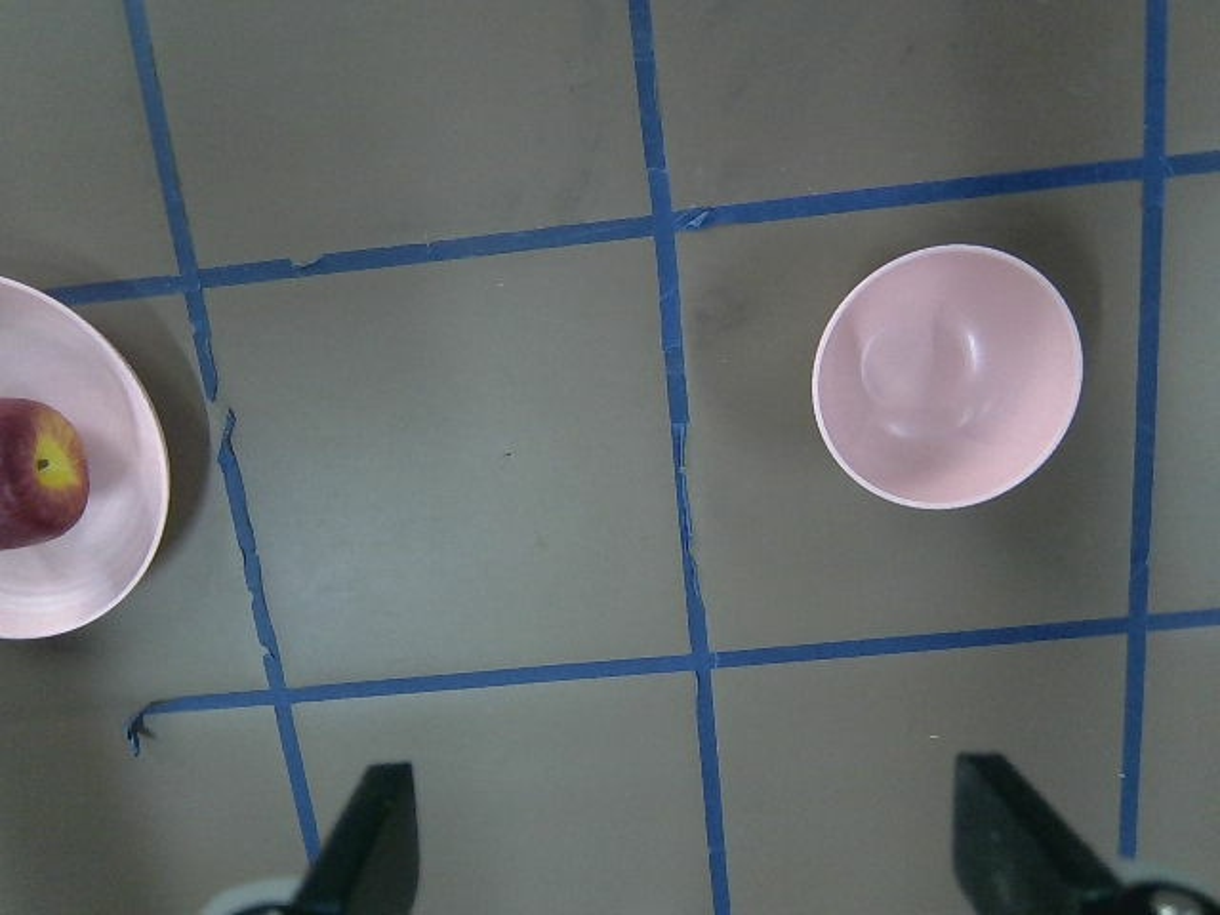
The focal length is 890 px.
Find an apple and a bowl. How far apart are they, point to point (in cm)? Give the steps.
Apple: at (44, 467), depth ~ 42.9 cm
Bowl: at (950, 361), depth ~ 44.1 cm
Difference in the image plane ~ 44.8 cm
Depth difference = 44.1 - 42.9 = 1.2 cm
Distance = sqrt(difference in the image plane**2 + depth difference**2) = sqrt(44.8**2 + 1.2**2) = 44.8 cm
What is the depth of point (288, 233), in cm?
44.3
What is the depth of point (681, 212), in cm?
43.4
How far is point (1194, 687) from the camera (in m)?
0.484
